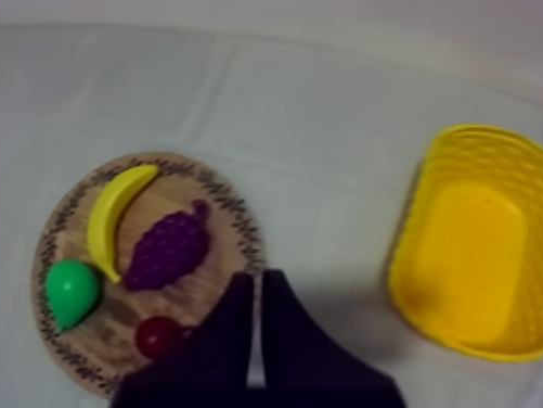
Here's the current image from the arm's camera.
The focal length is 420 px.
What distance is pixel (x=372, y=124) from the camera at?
Around 51.1cm
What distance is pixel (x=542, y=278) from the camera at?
Around 37.0cm
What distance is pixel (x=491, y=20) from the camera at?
Around 42.9cm
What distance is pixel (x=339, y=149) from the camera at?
Around 50.3cm
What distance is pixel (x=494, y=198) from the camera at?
Around 44.7cm
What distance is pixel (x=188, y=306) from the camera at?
Around 44.9cm
